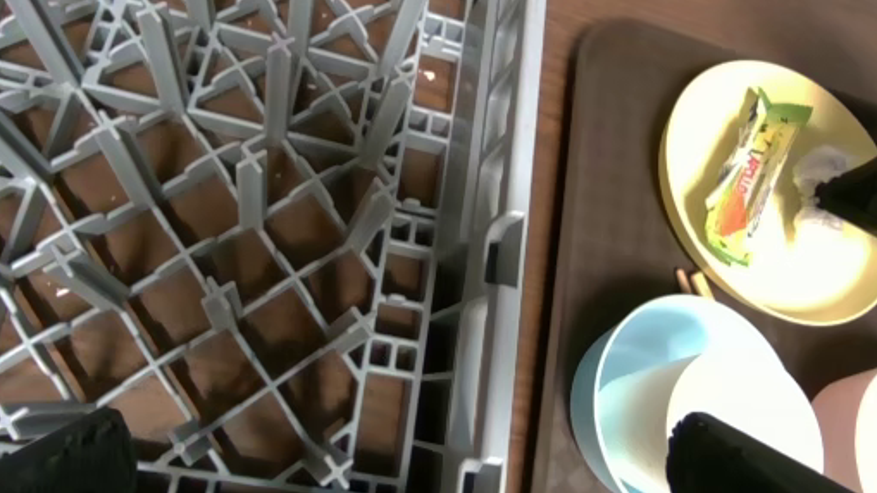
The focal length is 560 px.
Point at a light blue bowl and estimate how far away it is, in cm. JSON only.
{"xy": [679, 323], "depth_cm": 30.7}
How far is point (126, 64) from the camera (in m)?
0.30
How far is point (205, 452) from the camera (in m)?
0.26
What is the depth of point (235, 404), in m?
0.27
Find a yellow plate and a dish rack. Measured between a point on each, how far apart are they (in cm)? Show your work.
Yellow plate: at (817, 278), depth ~ 36.9 cm
Dish rack: at (190, 130), depth ~ 29.4 cm
Difference in the image plane ~ 39.8 cm
Depth difference = 36.9 - 29.4 = 7.5 cm
Total distance = sqrt(difference in the image plane**2 + depth difference**2) = sqrt(39.8**2 + 7.5**2) = 40.5 cm
